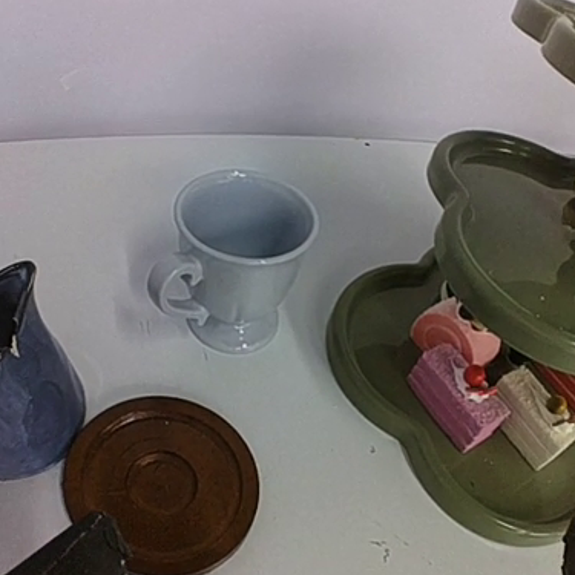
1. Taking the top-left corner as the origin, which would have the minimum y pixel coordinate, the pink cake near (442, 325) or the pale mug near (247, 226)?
the pale mug
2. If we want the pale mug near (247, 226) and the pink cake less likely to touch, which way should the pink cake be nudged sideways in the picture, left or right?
right
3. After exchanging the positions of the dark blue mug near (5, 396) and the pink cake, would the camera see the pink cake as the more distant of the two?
no
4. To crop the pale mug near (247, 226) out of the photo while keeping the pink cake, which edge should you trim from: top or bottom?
top
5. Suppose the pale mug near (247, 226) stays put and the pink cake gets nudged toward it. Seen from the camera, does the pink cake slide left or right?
left
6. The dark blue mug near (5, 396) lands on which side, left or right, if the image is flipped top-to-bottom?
left
